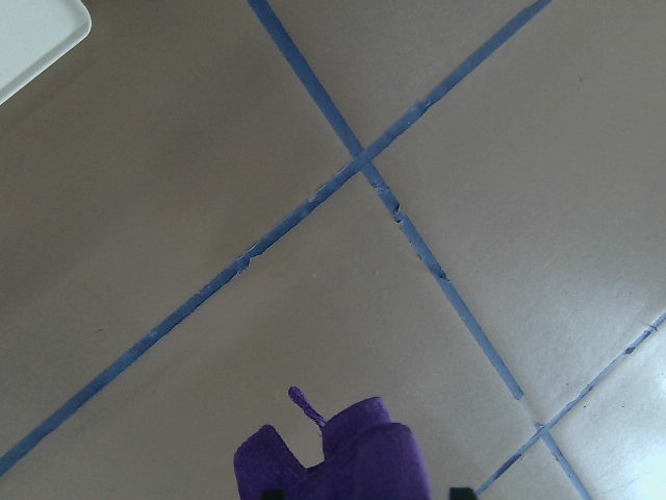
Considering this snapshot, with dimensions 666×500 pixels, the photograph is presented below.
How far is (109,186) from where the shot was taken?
28.2cm

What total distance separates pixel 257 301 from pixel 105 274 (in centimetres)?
10.1

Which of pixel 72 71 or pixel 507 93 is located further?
pixel 507 93

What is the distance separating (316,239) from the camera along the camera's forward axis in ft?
1.139

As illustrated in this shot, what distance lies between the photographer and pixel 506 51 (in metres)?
0.355

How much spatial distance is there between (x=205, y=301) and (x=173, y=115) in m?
0.123

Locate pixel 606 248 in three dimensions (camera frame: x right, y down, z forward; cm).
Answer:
(26.7, -0.4, 47.4)

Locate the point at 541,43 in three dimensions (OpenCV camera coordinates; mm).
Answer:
(157, -158, 364)

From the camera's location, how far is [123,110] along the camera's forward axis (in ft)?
0.891

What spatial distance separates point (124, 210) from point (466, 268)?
0.890 feet

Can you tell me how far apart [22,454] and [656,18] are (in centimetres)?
58.1

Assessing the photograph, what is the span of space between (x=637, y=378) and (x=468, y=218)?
361 millimetres

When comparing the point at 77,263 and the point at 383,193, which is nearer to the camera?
the point at 77,263

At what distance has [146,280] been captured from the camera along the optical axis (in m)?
0.310

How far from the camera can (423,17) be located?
32.1 centimetres

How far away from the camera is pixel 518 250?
430 millimetres

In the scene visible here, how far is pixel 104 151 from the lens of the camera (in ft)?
0.903

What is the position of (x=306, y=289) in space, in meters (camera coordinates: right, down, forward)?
(-0.020, 0.027, 0.358)

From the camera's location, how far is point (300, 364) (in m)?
0.380

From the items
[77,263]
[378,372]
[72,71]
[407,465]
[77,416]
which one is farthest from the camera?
[378,372]

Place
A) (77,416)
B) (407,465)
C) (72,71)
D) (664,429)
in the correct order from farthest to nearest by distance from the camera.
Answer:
(664,429) → (77,416) → (72,71) → (407,465)

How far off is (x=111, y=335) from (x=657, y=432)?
69.7cm
